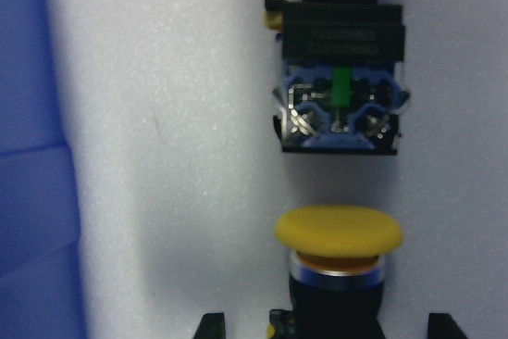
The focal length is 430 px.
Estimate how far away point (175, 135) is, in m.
0.15
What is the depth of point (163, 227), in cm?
15.1
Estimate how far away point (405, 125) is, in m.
0.15
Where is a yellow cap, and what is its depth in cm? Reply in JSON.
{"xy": [317, 230], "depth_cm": 12.5}
